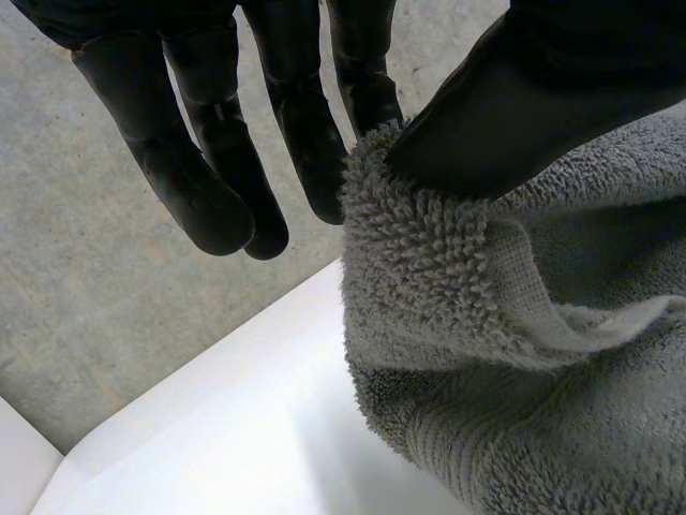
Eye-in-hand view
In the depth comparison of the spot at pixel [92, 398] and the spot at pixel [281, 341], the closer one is the spot at pixel [281, 341].
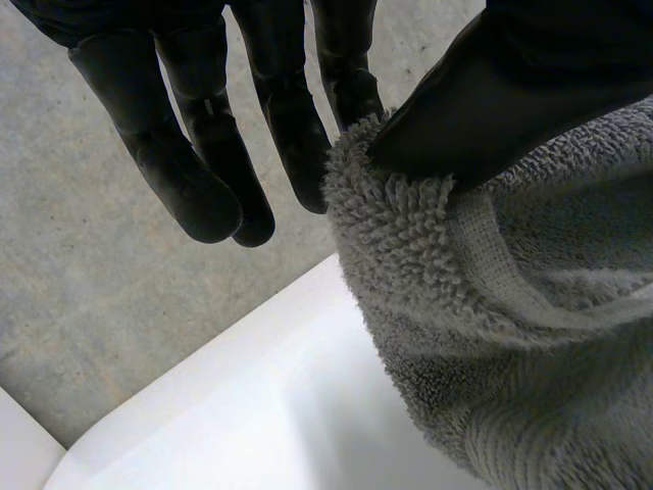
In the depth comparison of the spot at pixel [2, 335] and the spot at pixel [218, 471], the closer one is the spot at pixel [218, 471].
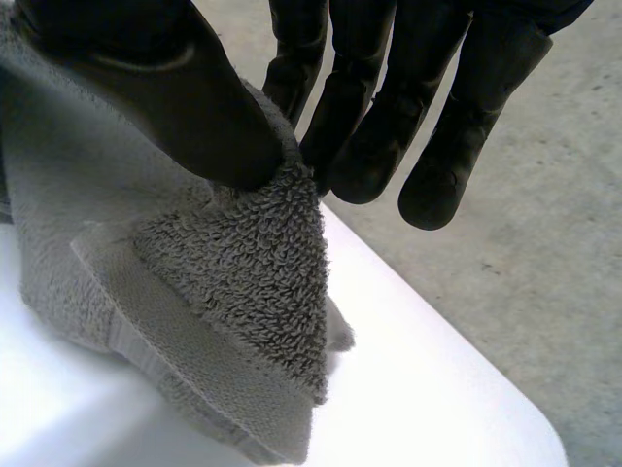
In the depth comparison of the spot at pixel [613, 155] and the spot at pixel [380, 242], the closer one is the spot at pixel [613, 155].
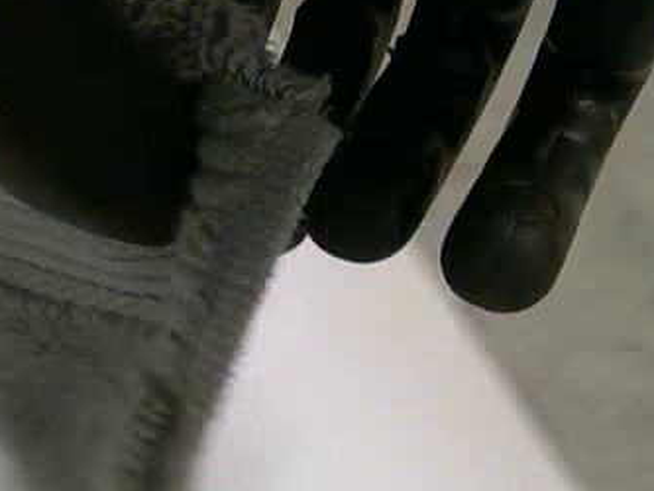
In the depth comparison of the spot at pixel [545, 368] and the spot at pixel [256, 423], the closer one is the spot at pixel [256, 423].
